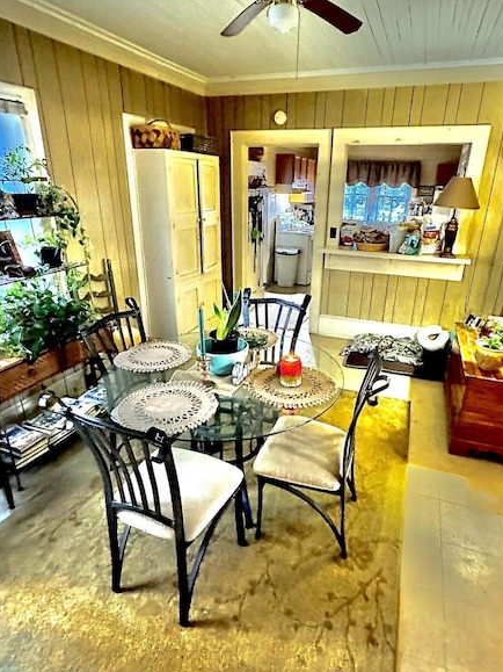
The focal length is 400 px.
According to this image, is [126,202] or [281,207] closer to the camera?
[126,202]

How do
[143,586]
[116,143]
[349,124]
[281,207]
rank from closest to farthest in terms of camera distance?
[143,586] < [116,143] < [349,124] < [281,207]

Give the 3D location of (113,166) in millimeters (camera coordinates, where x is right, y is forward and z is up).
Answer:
(-1068, 3194, 1322)

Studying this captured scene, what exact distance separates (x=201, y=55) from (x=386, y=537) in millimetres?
3643

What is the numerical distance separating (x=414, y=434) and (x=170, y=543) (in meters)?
1.72

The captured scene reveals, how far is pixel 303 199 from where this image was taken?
681 cm

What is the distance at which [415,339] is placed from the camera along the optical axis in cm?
397

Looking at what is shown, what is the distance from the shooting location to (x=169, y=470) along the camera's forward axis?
4.34ft

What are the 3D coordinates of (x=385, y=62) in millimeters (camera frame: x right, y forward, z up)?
(1125, 3258, 2274)

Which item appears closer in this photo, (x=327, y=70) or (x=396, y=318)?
(x=327, y=70)

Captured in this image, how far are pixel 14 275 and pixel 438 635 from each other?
8.92 ft

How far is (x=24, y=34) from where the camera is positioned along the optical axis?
243cm

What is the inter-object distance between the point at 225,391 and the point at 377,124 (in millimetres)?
3132

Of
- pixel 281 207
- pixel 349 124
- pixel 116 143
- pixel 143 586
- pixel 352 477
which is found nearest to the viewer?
pixel 143 586

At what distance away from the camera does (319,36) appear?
2.70 m

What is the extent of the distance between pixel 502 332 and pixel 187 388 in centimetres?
191

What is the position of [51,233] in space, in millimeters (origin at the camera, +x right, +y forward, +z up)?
(-1278, 2663, 658)

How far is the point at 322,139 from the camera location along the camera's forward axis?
3901 millimetres

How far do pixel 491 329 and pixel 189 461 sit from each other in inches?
86.4

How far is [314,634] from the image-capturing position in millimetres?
1535

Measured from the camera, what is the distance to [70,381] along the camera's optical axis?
3023mm

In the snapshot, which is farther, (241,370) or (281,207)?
(281,207)

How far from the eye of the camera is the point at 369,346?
3.96 m
